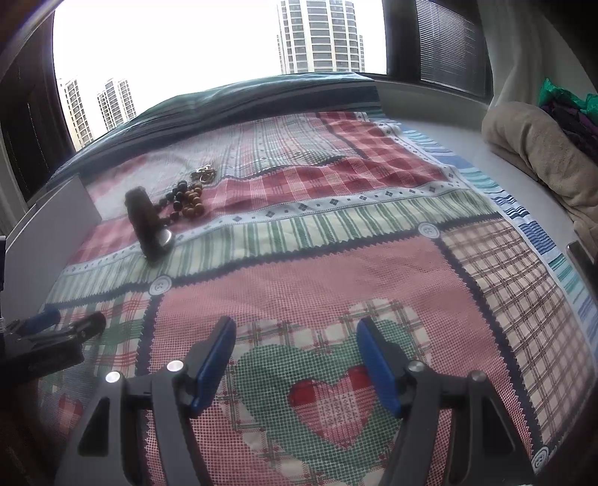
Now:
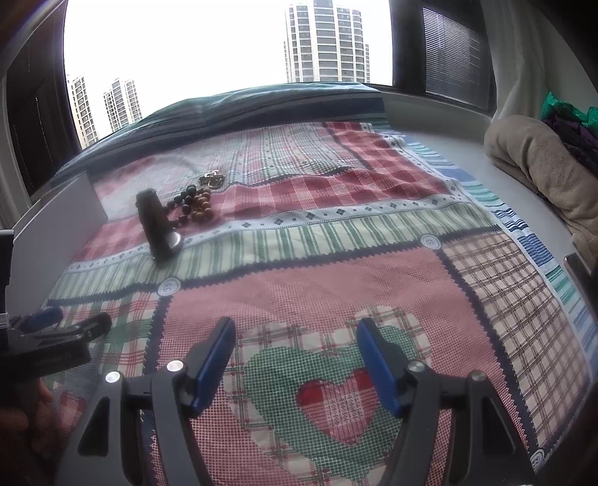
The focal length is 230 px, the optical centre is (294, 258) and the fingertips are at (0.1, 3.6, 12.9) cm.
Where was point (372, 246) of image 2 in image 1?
[367, 236]
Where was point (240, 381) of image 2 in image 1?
[230, 381]
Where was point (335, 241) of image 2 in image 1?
[329, 232]
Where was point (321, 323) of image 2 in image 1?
[313, 319]
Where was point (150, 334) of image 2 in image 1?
[141, 335]
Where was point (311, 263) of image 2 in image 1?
[303, 255]
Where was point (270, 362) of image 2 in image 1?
[260, 361]
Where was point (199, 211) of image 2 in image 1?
[190, 207]
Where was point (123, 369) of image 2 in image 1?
[118, 370]
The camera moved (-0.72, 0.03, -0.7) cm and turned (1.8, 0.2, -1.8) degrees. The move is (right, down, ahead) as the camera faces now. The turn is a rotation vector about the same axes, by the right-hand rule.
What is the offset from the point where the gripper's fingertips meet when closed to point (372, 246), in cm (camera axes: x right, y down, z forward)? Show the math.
In image 1: (367, 236)
Lens distortion: small
Corrected for the turn = (367, 236) rotated by (-1.8, -0.2, 1.8) degrees = (366, 246)
Parallax in x = 366 - 372 = -6 px, too small to triangulate
Estimated depth ≈ 19.8 cm
Right of the camera ≈ 6.9 cm
Down from the camera ≈ -1.1 cm
From the fingertips = (right, down, depth) - fingertips = (6.9, -1.1, 19.8) - (0.1, 3.6, 12.9) = (6.8, -4.7, 6.9) cm
Between the fingers? no
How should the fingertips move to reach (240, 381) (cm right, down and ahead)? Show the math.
In image 1: (230, 381)
Lens distortion: too large to triangulate
Estimated depth ≈ 11.9 cm
Right of the camera ≈ -3.2 cm
Down from the camera ≈ 7.3 cm
From the fingertips = (right, down, depth) - fingertips = (-3.2, 7.3, 11.9) - (0.1, 3.6, 12.9) = (-3.3, 3.7, -1.0) cm
Between the fingers? no
